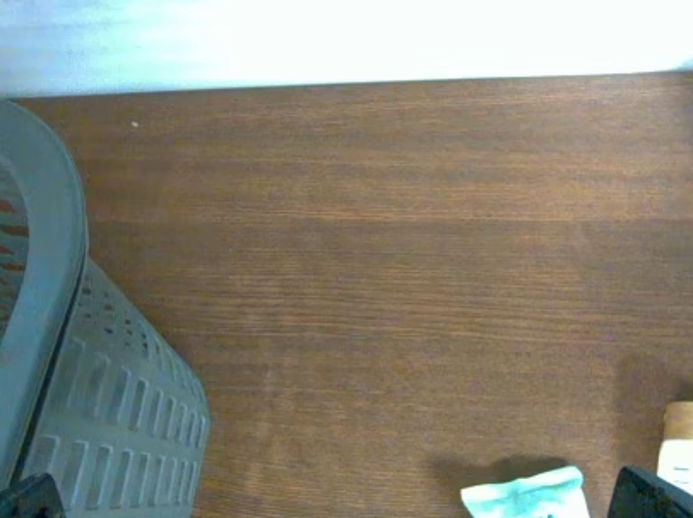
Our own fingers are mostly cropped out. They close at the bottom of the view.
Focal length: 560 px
* **TCP delta to the packet:** right 0.124 m; down 0.208 m; forward 0.192 m
